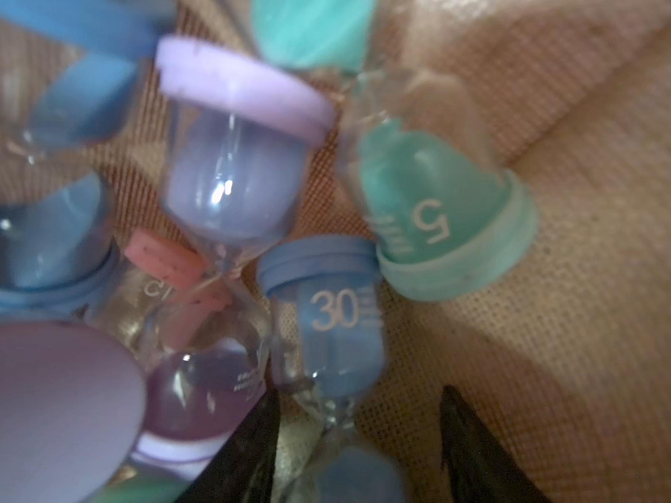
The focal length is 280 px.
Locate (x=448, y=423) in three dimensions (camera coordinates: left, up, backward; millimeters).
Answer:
(-32, -45, -78)

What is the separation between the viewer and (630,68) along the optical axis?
5.5 cm

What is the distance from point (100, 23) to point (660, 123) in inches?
4.51

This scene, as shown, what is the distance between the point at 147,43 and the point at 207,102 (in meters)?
0.021

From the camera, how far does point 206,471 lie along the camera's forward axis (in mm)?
65

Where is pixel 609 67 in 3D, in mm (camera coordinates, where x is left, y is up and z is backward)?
(-61, 38, -57)

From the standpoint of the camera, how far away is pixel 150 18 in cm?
6.3

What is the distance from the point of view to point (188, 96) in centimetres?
6.0

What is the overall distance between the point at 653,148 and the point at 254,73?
84 mm

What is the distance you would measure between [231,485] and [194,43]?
85 millimetres

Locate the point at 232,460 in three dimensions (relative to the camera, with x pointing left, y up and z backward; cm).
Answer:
(2.3, -4.5, -6.8)

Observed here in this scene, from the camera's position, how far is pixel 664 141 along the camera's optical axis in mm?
53

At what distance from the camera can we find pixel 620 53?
0.181ft

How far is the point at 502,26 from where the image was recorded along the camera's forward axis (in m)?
0.062

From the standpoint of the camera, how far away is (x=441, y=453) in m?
0.088

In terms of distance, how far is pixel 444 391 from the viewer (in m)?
0.086
